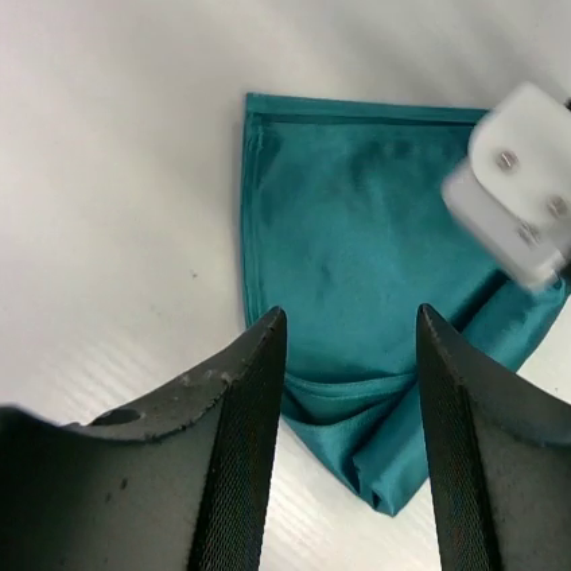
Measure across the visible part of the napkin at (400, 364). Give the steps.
True size ≈ 21.5 cm
Edge pixels: (396, 515), (408, 107)
Apparent size = √((408 - 396)² + (515 - 107)²) = 408 px
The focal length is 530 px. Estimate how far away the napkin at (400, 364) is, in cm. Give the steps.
Depth = focal length · true size / apparent size = 530 · 21.5 / 408 = 27.9 cm
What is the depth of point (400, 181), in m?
0.286
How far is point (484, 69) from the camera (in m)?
0.305
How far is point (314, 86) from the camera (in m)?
0.272
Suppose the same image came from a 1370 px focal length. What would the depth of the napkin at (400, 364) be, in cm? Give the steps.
Depth = focal length · true size / apparent size = 1370 · 21.5 / 408 = 72.2 cm
